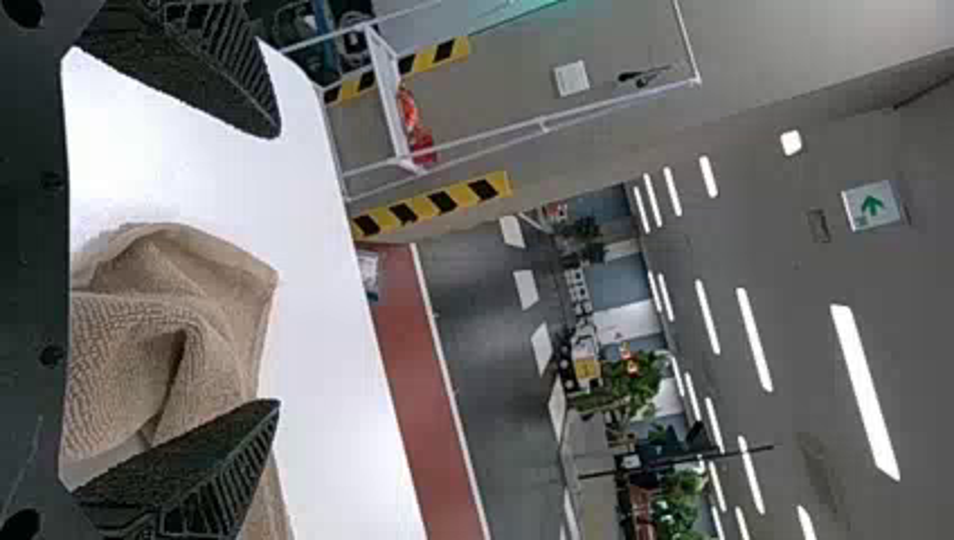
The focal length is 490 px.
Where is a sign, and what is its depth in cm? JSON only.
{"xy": [871, 208], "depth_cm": 254.4}
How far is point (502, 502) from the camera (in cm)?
356.4
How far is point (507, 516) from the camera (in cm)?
359.3
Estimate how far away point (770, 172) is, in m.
4.153
